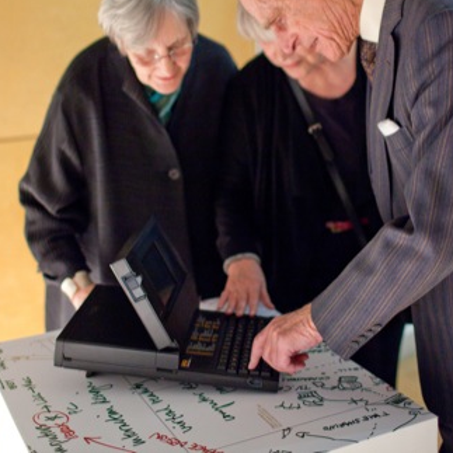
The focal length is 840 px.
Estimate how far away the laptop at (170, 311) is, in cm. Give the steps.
Edges: (67, 322), (268, 322)
Physical span ≈ 34.4 cm
Apparent span = 268 - 67 = 201 px
Distance from the camera = focal length * physical span / apparent span = 840 * 34.4 / 201 = 143.8 cm
